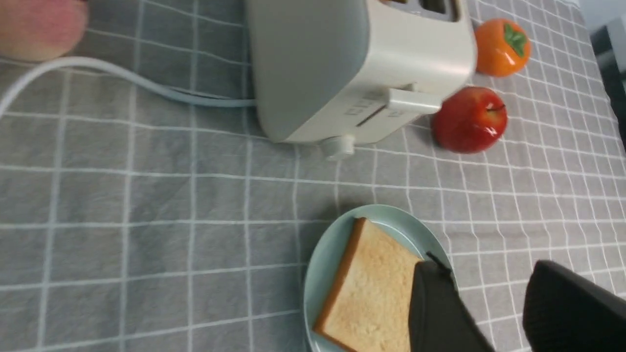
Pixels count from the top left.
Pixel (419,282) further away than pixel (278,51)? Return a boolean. false
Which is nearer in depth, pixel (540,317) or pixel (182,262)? pixel (540,317)
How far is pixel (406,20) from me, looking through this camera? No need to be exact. 29 centimetres
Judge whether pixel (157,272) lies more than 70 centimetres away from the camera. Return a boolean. false
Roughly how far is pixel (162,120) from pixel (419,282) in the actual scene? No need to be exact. 31 centimetres
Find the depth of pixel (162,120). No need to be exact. 36 centimetres
